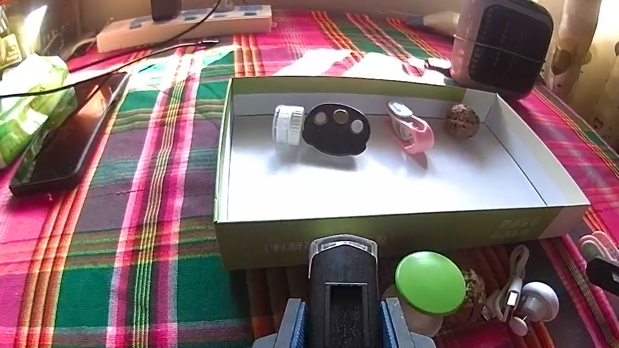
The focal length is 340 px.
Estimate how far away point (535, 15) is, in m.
0.280
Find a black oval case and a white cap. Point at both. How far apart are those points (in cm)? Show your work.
Black oval case: pixel (337, 128), depth ≈ 22.9 cm
White cap: pixel (288, 124), depth ≈ 21.4 cm
Gap across the image ≈ 3.2 cm
Depth gap = 22.9 - 21.4 = 1.5 cm
Distance = √(gap across the image² + depth gap²) = √(3.2² + 1.5²) = 3.5 cm
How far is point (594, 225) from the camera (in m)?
0.240
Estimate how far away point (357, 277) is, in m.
0.118
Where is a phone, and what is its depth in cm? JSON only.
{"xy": [65, 142], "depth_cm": 20.2}
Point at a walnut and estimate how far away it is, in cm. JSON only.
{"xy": [463, 121], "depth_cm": 25.9}
